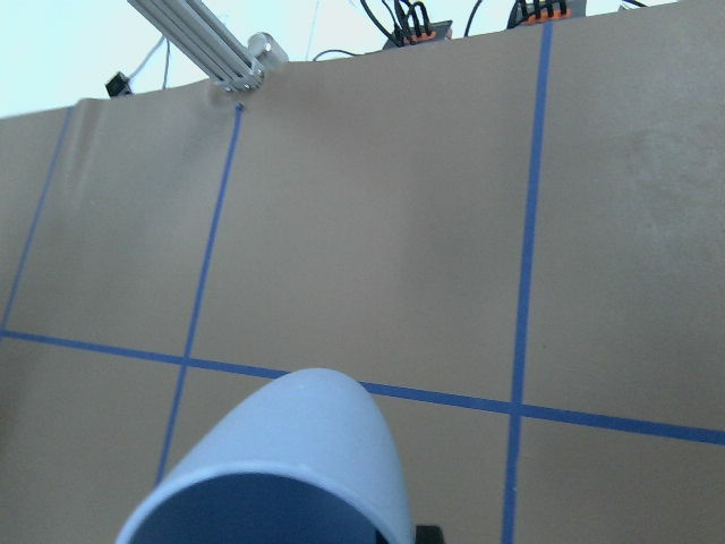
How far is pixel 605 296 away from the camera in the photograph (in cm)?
44.5

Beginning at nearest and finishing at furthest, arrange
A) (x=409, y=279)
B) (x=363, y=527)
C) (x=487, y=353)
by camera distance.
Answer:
(x=363, y=527)
(x=487, y=353)
(x=409, y=279)

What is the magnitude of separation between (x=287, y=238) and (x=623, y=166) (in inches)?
13.53

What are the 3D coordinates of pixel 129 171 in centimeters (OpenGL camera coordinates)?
(-31.7, 13.4, -71.0)

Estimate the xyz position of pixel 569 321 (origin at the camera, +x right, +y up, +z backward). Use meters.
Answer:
(0.178, -0.044, -0.449)

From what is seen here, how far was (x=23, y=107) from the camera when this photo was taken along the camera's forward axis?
0.869 m

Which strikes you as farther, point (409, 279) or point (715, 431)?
point (409, 279)

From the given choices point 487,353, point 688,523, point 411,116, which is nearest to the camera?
point 688,523

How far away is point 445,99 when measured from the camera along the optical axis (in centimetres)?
55.6

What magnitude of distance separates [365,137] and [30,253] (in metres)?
0.520

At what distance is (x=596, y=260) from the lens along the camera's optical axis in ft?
1.494

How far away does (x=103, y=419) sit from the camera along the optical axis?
0.611 metres

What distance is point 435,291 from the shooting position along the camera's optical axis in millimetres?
502

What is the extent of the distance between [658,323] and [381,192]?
28.6 cm

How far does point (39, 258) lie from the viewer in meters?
0.733

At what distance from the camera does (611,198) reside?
18.31 inches

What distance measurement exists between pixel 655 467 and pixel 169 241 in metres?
0.557

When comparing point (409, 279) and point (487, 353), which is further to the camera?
point (409, 279)

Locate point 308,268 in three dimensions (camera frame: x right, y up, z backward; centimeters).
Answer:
(-5.8, 0.2, -56.2)

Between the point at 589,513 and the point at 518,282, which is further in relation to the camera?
the point at 518,282

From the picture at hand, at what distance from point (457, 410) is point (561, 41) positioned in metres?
0.378

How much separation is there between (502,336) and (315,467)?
0.374m

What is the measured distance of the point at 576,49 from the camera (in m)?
0.516
